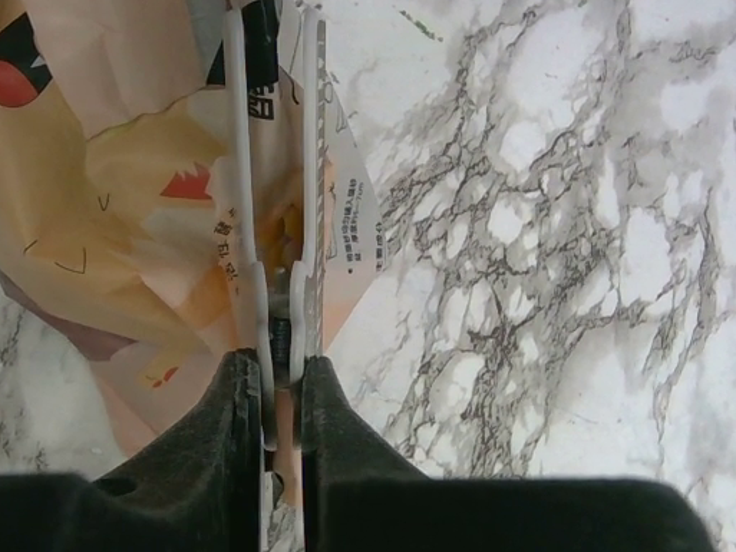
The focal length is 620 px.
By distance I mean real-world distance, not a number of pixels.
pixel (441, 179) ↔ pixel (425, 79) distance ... 2.1 inches
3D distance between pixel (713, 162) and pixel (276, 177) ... 13.9 inches
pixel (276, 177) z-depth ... 6.0 inches
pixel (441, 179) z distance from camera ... 12.8 inches
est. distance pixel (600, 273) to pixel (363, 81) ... 6.8 inches
